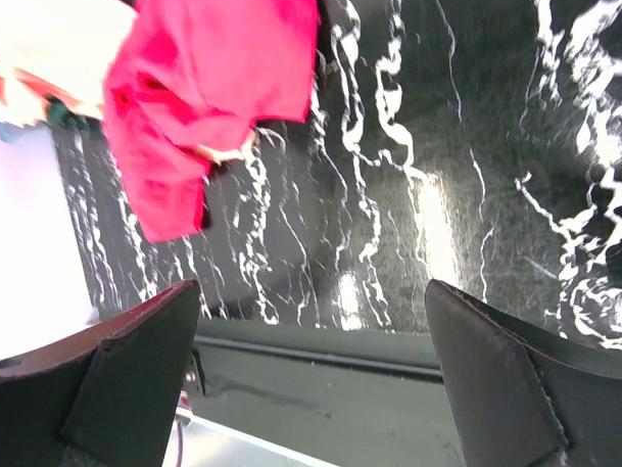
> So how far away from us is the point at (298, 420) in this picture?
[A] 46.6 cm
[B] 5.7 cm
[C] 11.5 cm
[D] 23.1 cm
A
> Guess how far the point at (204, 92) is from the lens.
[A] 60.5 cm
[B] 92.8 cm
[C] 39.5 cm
C
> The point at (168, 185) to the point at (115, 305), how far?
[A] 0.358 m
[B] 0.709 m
A
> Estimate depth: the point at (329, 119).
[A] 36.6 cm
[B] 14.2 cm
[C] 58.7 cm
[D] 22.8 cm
A
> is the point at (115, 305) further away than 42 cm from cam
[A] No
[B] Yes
B
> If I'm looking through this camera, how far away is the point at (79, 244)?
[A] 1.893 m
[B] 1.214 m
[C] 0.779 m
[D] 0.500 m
C
